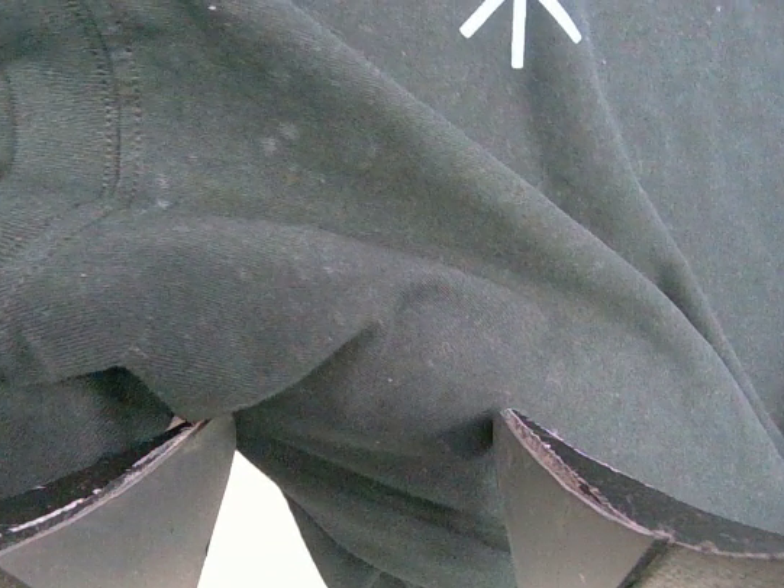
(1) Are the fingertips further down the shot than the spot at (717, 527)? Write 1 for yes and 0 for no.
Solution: 0.
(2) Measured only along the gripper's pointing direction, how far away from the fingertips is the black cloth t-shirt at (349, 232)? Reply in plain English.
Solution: Moving straight along its axis, the tool tip reaches the level of the black cloth t-shirt at (349, 232) after 28 mm.
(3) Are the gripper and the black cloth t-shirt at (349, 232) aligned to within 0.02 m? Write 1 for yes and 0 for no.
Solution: 0
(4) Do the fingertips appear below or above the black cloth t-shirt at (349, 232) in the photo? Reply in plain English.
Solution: In the photo, the fingertips are below the black cloth t-shirt at (349, 232).
